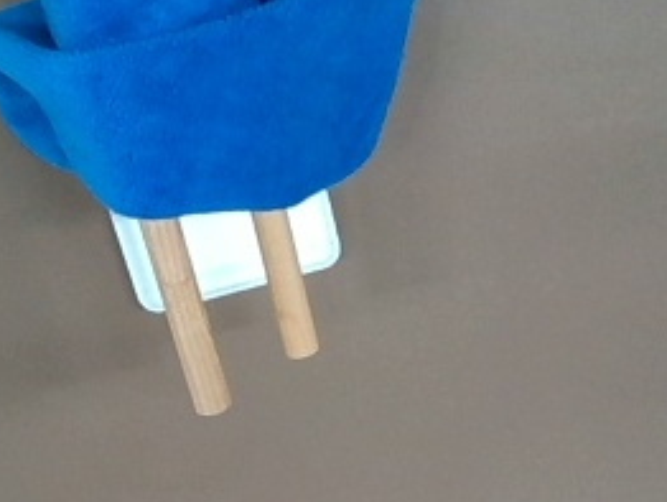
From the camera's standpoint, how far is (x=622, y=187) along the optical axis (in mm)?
526

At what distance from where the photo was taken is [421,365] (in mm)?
541

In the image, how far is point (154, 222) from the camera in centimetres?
36.0

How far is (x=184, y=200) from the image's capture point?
0.356 m

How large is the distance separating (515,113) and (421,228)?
0.075m

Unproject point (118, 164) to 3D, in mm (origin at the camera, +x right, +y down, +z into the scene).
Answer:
(-74, -30, 342)

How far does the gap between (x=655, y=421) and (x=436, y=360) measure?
0.142 metres

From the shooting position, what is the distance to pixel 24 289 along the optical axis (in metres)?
0.494

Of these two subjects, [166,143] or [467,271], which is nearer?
[166,143]

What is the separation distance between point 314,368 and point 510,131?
161mm

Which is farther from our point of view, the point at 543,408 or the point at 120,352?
the point at 543,408

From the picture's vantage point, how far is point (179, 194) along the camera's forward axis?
1.162ft

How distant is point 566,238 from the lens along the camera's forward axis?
0.530 meters

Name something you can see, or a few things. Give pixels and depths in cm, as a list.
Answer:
- towel (194, 44): 33.7 cm
- rack (179, 281): 36.9 cm

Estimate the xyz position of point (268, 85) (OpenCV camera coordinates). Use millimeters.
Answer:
(-24, -59, 362)

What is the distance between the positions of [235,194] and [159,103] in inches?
1.90

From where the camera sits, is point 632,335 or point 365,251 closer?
point 365,251

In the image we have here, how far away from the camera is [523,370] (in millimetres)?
551
